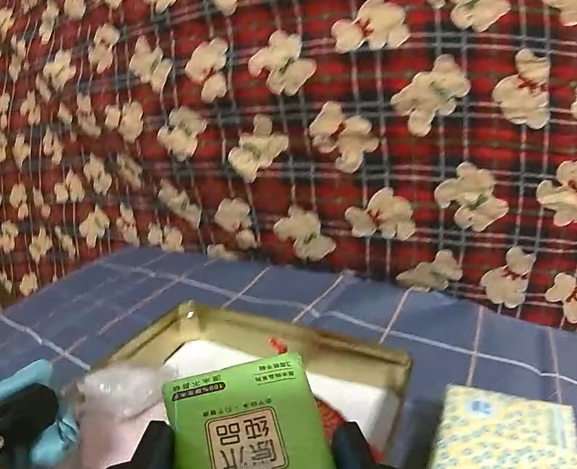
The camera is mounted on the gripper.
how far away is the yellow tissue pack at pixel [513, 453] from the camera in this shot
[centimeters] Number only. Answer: 16.0
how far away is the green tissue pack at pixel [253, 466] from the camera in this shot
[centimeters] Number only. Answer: 9.6
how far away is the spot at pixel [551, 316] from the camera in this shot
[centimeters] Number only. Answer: 38.5
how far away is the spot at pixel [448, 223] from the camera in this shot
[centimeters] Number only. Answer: 40.1
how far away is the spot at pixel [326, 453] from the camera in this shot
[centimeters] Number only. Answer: 10.0
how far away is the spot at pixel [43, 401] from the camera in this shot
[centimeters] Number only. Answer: 13.1
